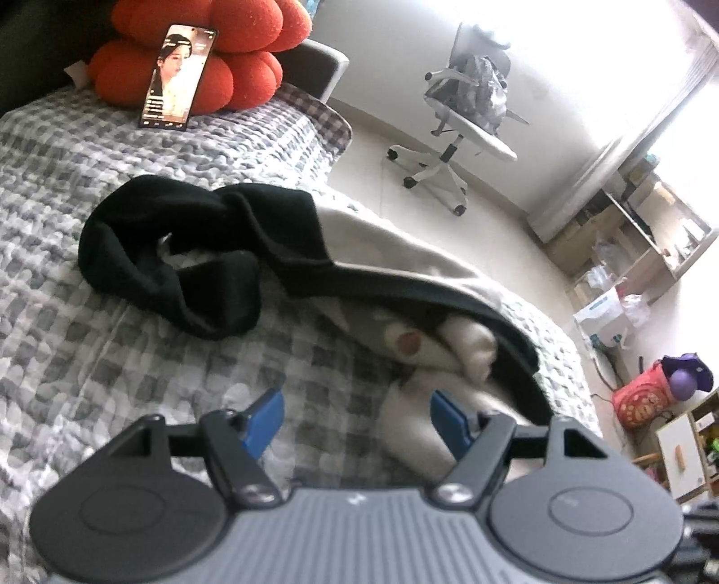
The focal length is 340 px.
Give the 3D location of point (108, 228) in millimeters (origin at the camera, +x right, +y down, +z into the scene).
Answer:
(-187, -66, 196)

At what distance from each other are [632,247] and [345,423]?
8.169 feet

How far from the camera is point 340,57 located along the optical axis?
1.968 feet

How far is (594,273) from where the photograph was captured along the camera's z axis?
5.824 ft

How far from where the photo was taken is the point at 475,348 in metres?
0.19

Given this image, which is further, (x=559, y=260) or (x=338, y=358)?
(x=559, y=260)

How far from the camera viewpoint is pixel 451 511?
0.06 meters

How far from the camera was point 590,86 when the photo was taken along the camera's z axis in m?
1.51

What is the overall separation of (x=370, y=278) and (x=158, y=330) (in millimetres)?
141

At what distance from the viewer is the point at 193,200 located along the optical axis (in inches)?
8.79

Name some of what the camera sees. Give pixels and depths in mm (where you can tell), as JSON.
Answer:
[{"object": "phone", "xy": [178, 78], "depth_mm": 321}, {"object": "orange bobbled cushion", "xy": [215, 59], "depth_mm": 363}, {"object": "grey-and-white checked blanket", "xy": [67, 176]}, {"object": "white office chair", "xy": [467, 117], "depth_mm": 1391}, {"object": "red bag", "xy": [642, 395]}]

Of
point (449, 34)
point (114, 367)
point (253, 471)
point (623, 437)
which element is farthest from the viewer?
point (449, 34)

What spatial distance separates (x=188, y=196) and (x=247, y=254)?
79 millimetres

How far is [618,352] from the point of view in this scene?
1.60 metres

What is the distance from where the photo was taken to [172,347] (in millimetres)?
189

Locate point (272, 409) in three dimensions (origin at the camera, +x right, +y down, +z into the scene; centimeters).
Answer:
(-3.1, 3.5, 12.0)

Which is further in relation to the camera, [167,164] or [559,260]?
[559,260]

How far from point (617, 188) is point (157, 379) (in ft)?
9.26
